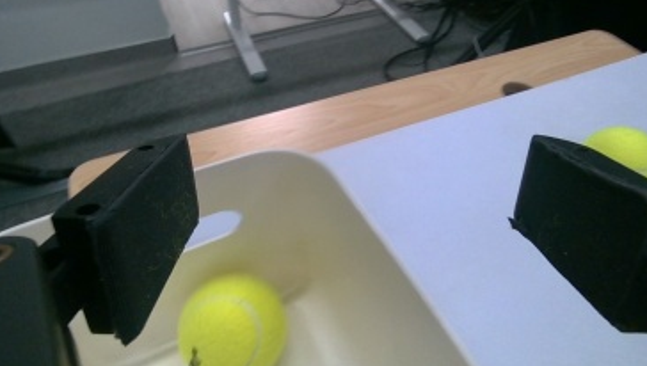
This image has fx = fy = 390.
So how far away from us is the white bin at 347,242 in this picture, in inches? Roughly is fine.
~8 inches

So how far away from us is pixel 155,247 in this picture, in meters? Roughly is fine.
~0.08 meters

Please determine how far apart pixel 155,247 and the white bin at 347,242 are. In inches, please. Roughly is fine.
~5 inches

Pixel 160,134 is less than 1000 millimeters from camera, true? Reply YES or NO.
NO

